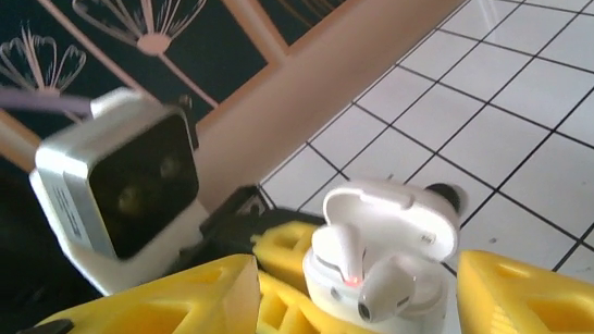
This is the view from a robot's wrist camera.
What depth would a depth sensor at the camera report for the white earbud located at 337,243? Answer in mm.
127 millimetres.
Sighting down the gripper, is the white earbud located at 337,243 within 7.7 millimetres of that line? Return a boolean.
false
